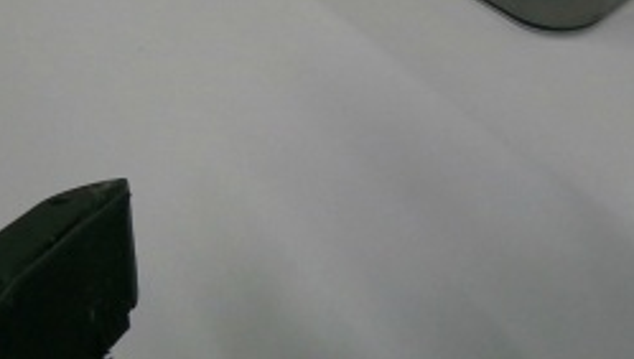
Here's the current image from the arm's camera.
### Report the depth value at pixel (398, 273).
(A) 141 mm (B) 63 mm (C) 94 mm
A

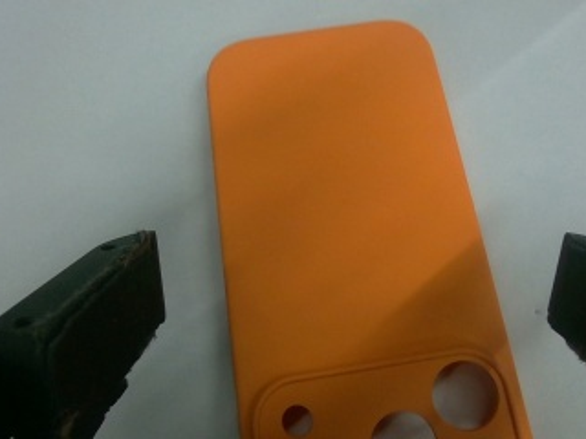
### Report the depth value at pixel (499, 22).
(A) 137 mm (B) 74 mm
A

